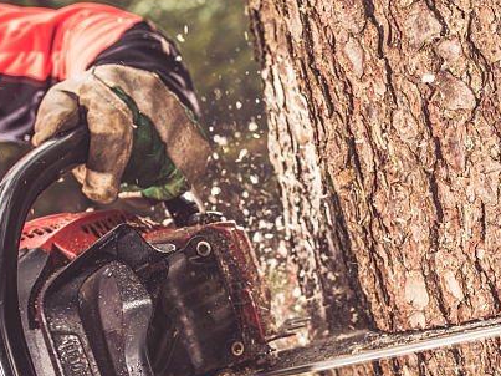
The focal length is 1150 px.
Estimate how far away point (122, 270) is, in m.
0.779
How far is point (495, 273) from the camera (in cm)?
80.6
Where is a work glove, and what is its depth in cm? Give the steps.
Pixel: (127, 135)
Edge pixels: (49, 91), (202, 174)
Span in the image = sqrt((202 - 49)^2 + (174 - 91)^2) = 174 px
Real span ≈ 14.2 cm
Depth = focal length * real span / span in the image = 1150 * 14.2 / 174 = 93.9 cm
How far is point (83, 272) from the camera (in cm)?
79.2
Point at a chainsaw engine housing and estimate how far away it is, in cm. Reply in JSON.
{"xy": [83, 349], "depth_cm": 77.7}
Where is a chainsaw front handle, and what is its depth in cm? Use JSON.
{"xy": [8, 315], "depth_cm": 75.0}
